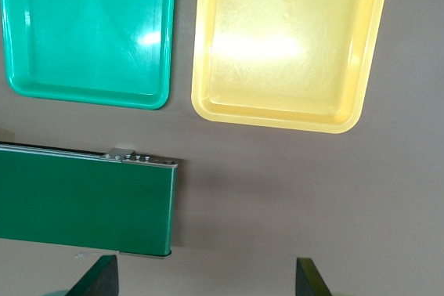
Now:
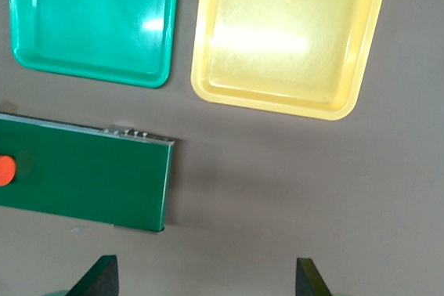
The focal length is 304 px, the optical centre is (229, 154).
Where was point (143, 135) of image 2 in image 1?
[145, 159]
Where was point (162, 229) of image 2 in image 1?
[169, 252]
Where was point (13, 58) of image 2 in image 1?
[9, 86]
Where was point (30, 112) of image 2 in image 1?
[28, 139]
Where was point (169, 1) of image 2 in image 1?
[166, 21]
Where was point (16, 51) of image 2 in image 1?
[11, 79]
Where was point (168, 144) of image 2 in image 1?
[172, 167]
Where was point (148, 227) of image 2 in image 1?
[154, 252]
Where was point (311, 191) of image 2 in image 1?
[319, 205]
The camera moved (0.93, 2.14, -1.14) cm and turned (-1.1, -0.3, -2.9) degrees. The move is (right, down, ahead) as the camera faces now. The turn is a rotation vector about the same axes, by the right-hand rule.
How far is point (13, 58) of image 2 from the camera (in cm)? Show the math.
Match in image 1: (9, 86)
Lens distortion: small
Corrected for the turn = (9, 86) rotated by (1.1, 0.3, 2.9) degrees = (14, 69)
Disparity in y = 69 - 58 = 11 px
Pixels from centre = 69 - 154 = -85 px
Depth = (focal length * move down - pixels from centre * move ahead) / disparity = (304 * 2.14 - (-85) * (-1.14)) / 11 = (650.56 - 96.9) / 11 = 553.66 / 11 = 50.3 cm
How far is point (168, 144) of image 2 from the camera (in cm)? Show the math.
Match in image 1: (172, 167)
Lens distortion: small
Corrected for the turn = (172, 167) rotated by (1.1, 0.3, 2.9) degrees = (173, 158)
Disparity in y = 158 - 144 = 14 px
Pixels from centre = 158 - 154 = 4 px
Depth = (focal length * move down - pixels from centre * move ahead) / disparity = (304 * 2.14 - 4 * (-1.14)) / 14 = (650.56 - (-4.56)) / 14 = 655.12 / 14 = 46.8 cm
